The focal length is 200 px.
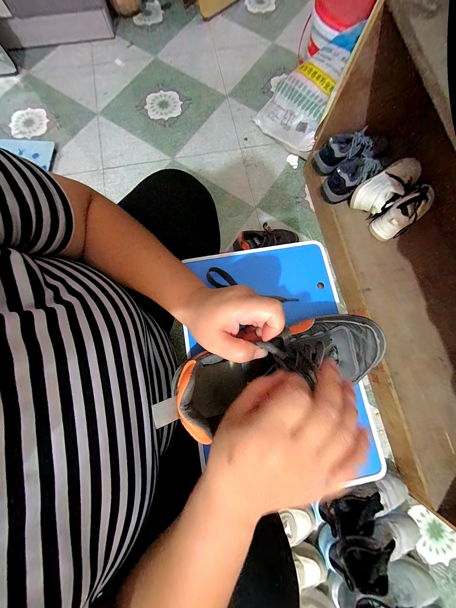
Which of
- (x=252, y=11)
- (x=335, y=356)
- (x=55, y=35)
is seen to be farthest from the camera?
(x=252, y=11)

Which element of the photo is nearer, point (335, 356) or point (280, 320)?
point (280, 320)

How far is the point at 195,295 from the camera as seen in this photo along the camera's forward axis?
0.221 meters

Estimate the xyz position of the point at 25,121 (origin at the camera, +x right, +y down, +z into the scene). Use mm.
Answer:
(-926, -834, 914)

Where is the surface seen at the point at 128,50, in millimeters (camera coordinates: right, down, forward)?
(-479, -1210, 963)

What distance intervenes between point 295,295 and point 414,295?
2.105ft

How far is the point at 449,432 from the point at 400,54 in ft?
3.465

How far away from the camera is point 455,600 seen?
57.9 centimetres

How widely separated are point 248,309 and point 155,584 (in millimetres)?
238

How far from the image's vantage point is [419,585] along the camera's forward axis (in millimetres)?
550

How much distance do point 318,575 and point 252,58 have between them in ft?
6.768

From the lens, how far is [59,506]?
146mm

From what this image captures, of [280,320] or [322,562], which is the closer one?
[280,320]

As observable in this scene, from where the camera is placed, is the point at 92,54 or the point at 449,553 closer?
the point at 449,553

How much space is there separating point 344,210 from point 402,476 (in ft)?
2.922

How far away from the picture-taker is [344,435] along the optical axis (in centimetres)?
13.6

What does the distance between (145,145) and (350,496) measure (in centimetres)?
143.6

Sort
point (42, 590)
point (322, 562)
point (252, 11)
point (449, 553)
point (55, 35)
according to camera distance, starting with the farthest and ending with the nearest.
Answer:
point (252, 11) > point (55, 35) > point (449, 553) > point (322, 562) > point (42, 590)

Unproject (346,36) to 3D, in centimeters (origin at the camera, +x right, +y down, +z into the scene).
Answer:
(37.9, -85.8, 65.1)

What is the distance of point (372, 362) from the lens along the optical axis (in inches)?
9.72

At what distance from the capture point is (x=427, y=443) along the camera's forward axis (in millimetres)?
576

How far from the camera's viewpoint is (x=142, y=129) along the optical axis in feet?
2.936

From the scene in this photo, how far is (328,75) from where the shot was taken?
2.251ft
